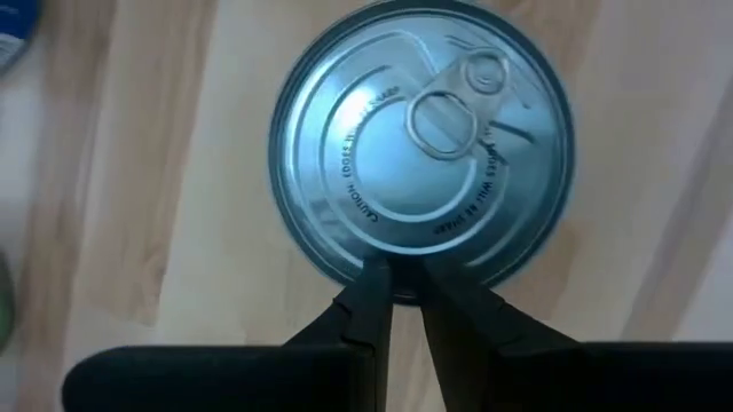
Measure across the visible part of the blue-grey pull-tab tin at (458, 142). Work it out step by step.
Physical size ≈ 9.0 cm
Edge pixels: (269, 138), (573, 146)
Size in the image = √((573 − 269)² + (146 − 138)²) = 304 px
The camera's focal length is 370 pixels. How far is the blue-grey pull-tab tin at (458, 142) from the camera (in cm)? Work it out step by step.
Depth = focal length × physical size ÷ size in the image = 370 × 9.0 ÷ 304 = 11.0 cm
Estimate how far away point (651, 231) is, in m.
0.11
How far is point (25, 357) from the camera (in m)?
0.17
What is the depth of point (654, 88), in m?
0.11
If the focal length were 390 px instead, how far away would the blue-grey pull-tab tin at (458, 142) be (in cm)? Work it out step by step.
Depth = focal length × physical size ÷ size in the image = 390 × 9.0 ÷ 304 = 11.5 cm
